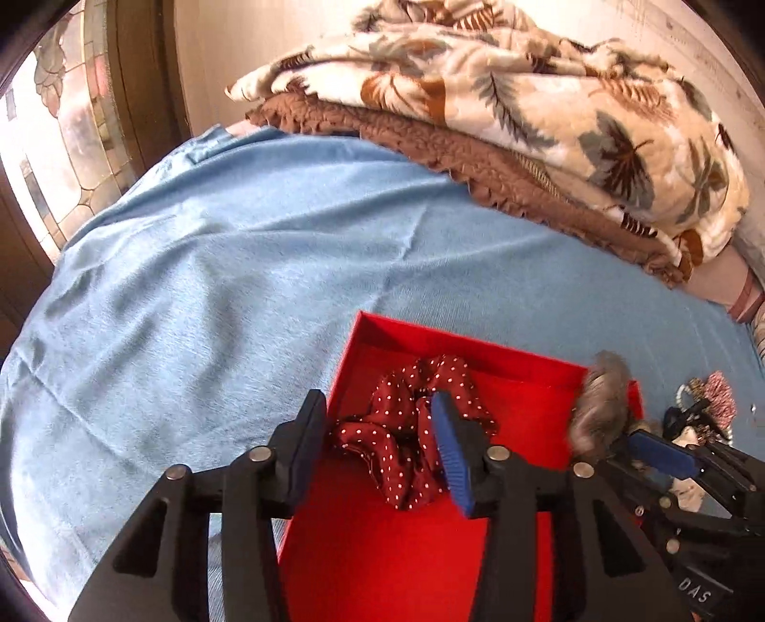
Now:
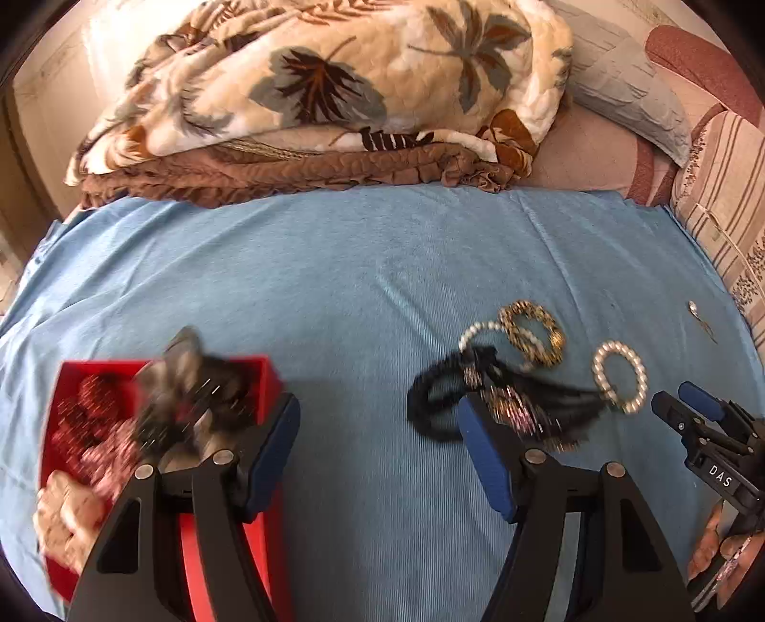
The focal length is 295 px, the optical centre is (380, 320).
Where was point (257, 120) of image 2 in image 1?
[574, 161]
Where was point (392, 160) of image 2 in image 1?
[631, 241]
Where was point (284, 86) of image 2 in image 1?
[606, 150]
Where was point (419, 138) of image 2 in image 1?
[650, 232]
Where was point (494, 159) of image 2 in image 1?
[677, 264]
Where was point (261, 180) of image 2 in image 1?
[544, 208]
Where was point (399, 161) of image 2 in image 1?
[633, 243]
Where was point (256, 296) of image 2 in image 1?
[579, 322]
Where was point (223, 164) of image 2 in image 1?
[515, 174]
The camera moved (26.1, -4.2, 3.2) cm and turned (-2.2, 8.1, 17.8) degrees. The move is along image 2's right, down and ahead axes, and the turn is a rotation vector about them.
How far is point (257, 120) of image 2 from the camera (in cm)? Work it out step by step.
In image 1: (574, 161)
Lens distortion: too large to triangulate
Estimated depth ≈ 24.5 cm
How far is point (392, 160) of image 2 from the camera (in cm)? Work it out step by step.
In image 1: (631, 241)
Lens distortion: too large to triangulate
Estimated depth ≈ 31.8 cm
